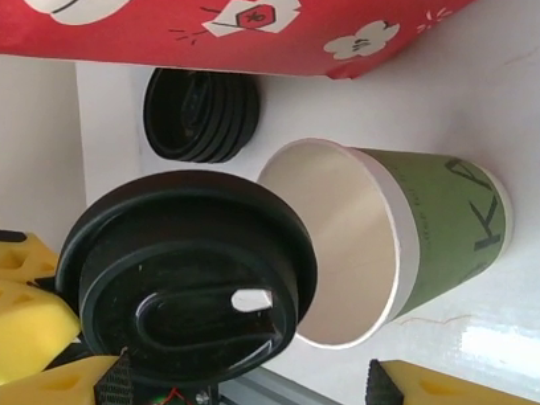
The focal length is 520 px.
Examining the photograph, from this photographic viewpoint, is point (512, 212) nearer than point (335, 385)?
Yes

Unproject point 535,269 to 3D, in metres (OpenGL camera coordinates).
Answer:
(0.128, -0.032, -0.258)

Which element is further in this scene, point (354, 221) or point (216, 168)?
point (216, 168)

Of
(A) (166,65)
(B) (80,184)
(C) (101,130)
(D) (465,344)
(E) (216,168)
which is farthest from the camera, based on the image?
(B) (80,184)

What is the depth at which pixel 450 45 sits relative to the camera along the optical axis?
279 mm

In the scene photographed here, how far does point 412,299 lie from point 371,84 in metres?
0.16

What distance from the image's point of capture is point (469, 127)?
0.907 feet

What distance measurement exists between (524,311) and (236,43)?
192mm

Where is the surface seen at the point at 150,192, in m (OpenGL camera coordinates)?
(-0.035, 0.003, -0.152)

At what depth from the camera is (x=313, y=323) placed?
9.21 inches

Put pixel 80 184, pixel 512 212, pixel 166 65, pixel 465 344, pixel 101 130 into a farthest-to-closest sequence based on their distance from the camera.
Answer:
pixel 80 184 → pixel 101 130 → pixel 465 344 → pixel 512 212 → pixel 166 65

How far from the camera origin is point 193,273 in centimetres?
15.5

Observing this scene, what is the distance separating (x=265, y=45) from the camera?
237 millimetres

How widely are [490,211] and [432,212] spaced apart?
0.173ft

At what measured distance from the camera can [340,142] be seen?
34.8 cm

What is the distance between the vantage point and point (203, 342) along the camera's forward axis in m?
0.17

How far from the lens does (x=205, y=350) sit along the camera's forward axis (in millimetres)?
167

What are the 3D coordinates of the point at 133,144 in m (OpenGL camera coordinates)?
(-0.163, 0.068, -0.608)

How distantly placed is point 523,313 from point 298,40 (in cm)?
17.3

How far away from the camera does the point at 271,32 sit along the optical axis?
225 millimetres

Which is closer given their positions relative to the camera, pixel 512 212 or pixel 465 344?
pixel 512 212

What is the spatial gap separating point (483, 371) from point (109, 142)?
0.53 m

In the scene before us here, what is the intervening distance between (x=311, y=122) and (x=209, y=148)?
8.1 centimetres
